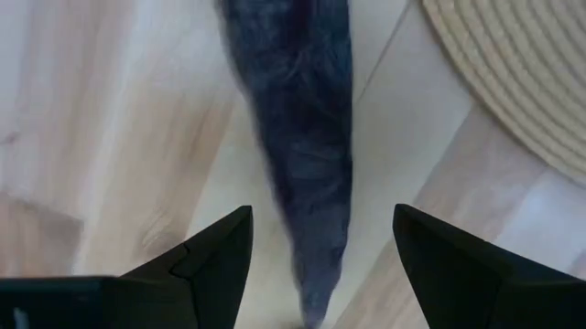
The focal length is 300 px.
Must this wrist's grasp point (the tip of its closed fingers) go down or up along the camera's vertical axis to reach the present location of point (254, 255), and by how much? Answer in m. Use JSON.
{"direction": "down", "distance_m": 0.022}

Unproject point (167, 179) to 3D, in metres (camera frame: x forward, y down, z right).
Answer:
(0.126, 0.005, -0.055)

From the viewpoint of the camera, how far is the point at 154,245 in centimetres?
13.7

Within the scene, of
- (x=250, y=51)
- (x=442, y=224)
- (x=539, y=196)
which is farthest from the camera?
(x=539, y=196)

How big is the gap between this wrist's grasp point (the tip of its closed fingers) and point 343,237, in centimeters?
3.1

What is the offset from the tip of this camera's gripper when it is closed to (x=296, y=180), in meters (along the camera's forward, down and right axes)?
(0.015, -0.014, -0.010)

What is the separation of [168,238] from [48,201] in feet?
0.176

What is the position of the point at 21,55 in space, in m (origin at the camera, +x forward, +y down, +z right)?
(0.109, -0.042, -0.102)

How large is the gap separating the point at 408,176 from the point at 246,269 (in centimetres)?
7.7

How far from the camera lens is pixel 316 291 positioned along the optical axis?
145 millimetres

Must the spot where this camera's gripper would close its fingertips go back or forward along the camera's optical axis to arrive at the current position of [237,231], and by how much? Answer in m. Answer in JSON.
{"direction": "back", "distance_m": 0.024}

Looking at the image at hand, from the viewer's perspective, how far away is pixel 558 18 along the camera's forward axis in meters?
0.106

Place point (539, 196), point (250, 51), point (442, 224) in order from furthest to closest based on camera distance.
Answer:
point (539, 196) → point (250, 51) → point (442, 224)

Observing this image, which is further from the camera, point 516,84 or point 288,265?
point 288,265

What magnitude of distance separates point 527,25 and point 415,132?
2.11 inches

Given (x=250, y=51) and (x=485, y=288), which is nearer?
(x=485, y=288)

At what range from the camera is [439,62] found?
0.366 feet

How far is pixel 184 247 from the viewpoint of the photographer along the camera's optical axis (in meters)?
0.073

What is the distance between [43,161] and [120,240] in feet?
0.151

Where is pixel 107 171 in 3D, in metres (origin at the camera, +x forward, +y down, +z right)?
(0.125, 0.002, -0.080)

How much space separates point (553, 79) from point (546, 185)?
0.046 meters

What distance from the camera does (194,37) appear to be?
10.8 cm

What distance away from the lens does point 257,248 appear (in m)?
0.138

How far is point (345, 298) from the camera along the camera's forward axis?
0.149 meters

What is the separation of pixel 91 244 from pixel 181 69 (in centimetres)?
9.3

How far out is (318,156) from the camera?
0.397ft

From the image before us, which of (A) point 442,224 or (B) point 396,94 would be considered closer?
(A) point 442,224
